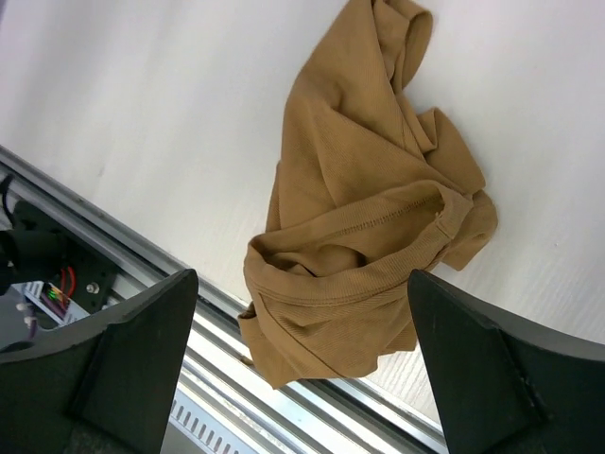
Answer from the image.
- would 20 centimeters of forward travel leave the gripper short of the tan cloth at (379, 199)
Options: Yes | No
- No
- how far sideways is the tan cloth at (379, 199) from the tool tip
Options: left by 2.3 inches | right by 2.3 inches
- right by 2.3 inches
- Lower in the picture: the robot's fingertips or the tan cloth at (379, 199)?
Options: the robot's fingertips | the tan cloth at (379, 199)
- the robot's fingertips
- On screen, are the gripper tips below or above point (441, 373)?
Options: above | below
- above
